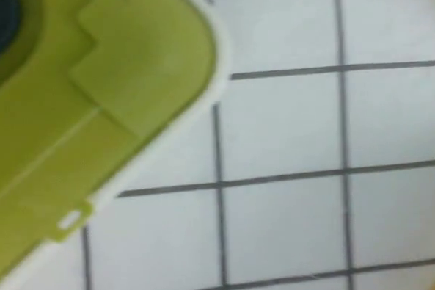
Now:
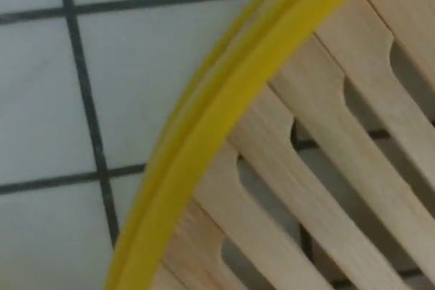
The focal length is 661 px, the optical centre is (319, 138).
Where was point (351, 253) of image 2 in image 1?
out of view
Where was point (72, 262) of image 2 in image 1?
out of view
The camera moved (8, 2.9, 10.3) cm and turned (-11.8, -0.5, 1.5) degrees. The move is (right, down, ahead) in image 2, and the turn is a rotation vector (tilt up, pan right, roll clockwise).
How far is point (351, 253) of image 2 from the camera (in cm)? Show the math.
Match in image 1: out of view, so can't triangulate
Depth ≈ 15.2 cm
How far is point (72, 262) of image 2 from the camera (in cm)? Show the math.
Match in image 1: out of view, so can't triangulate
Depth ≈ 17.0 cm
